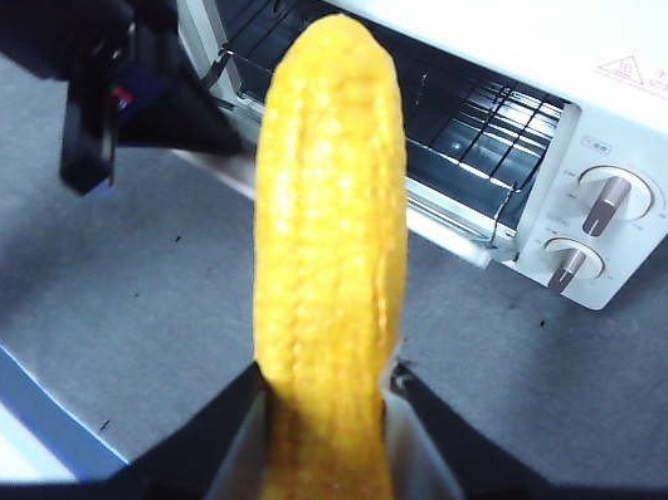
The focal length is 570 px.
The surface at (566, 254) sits 35.2cm from the camera.
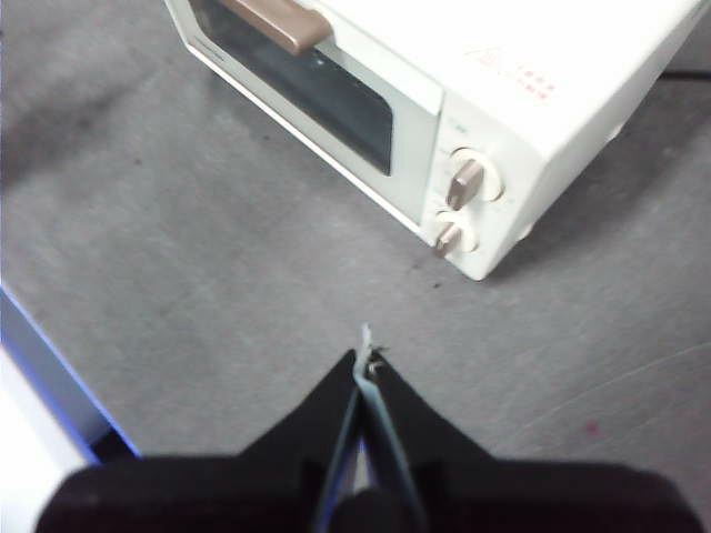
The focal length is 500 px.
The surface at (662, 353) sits 40.0cm from the camera.
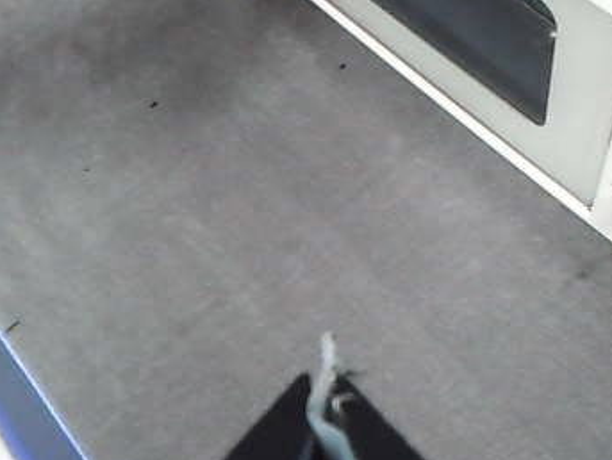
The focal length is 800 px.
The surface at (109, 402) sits 43.4cm from the camera.
